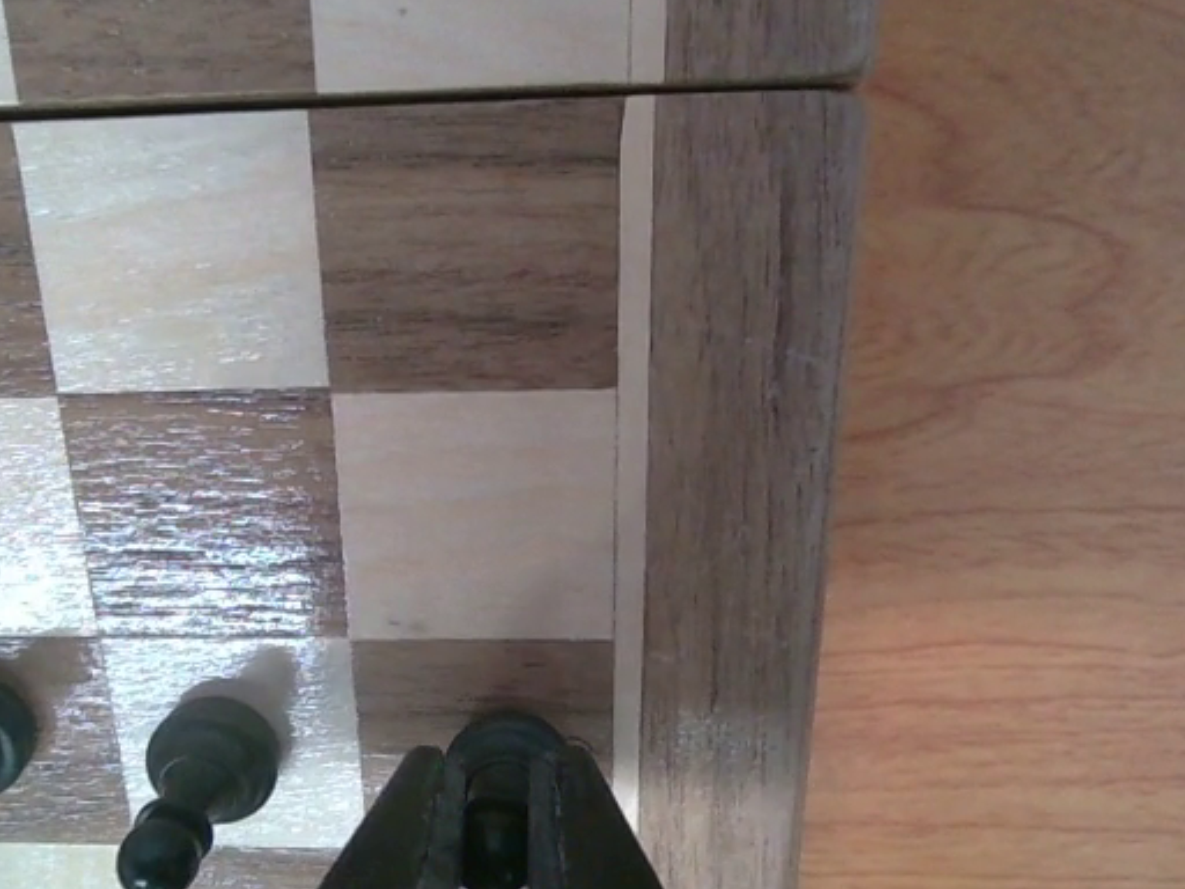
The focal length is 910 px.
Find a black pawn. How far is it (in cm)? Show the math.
Pixel: (216, 753)
Edge pixels: (117, 867), (258, 713)
Span in the image = sqrt((258 - 117)**2 + (867 - 713)**2) = 209 px
True span ~ 2.3 cm
Distance = focal length * true span / span in the image = 910 * 2.3 / 209 = 10.0 cm
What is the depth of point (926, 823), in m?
0.138
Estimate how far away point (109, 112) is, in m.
0.091
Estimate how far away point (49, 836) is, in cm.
11.7
